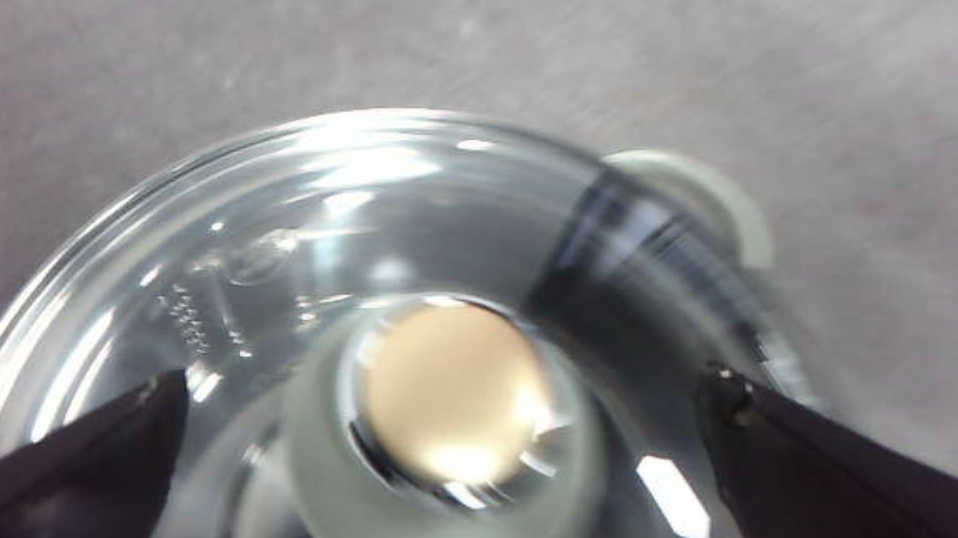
Are my finger tips less than 0.6 in off from the lid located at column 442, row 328?
A. No
B. Yes
A. No
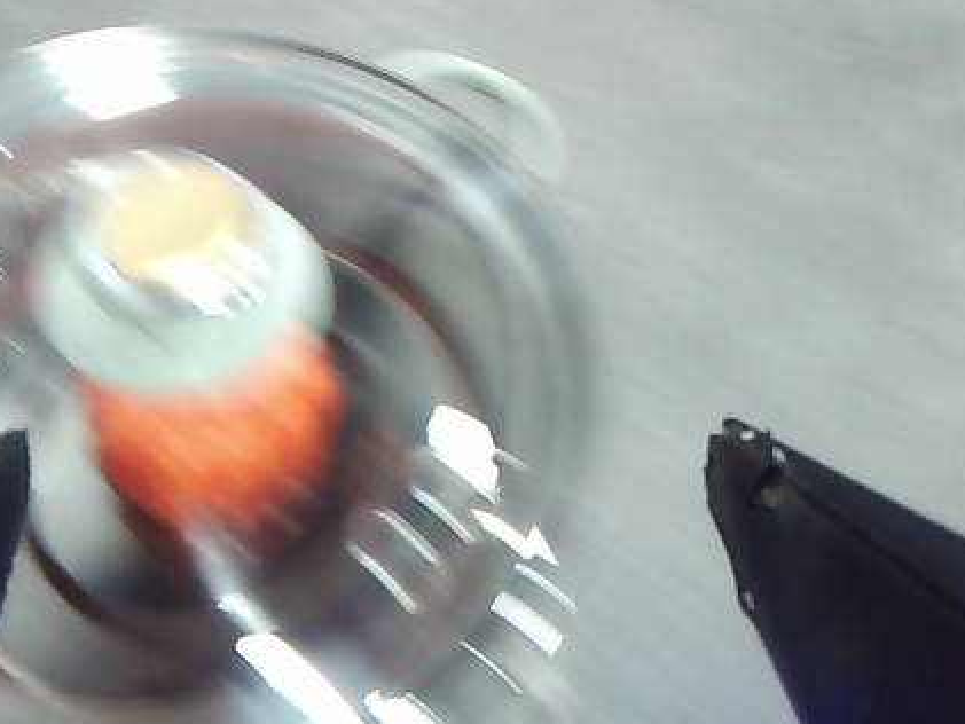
Are my finger tips less than 2 in off from the lid located at column 106, row 681?
A. No
B. Yes
A. No
